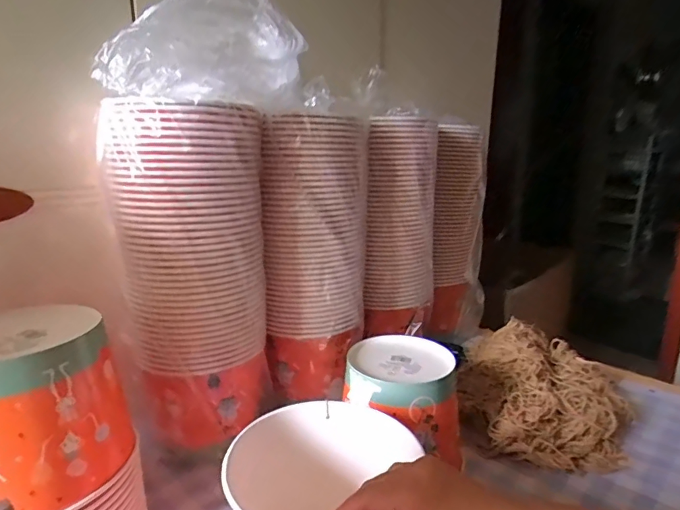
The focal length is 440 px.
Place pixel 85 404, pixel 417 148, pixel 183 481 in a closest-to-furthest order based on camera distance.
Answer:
pixel 85 404 → pixel 183 481 → pixel 417 148

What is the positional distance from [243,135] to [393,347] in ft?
1.059

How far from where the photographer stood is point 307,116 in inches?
20.61

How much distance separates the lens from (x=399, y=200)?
0.673m

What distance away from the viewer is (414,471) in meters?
0.273

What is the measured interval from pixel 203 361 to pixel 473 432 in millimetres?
373

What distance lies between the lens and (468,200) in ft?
2.687

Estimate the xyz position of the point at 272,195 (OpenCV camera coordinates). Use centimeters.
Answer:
(-8.4, -7.4, 55.0)

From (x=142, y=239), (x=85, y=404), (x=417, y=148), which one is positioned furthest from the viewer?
(x=417, y=148)

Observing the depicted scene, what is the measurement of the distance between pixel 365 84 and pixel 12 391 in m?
0.604

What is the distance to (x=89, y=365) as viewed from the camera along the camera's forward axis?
14.82 inches

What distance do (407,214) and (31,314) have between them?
1.624 feet

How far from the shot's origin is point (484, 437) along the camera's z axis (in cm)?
59.0

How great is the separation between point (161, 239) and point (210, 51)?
0.671 ft

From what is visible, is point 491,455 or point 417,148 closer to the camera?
point 491,455

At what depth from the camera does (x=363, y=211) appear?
616mm

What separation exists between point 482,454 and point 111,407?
0.434 meters

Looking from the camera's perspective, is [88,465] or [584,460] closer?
[88,465]

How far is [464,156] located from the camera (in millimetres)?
782

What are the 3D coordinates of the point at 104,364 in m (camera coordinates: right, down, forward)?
(-0.211, 0.098, 0.392)

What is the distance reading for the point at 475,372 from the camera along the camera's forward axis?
2.256 ft

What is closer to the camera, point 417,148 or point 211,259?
point 211,259

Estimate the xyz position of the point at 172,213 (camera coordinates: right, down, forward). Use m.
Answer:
(-0.174, -0.043, 0.453)
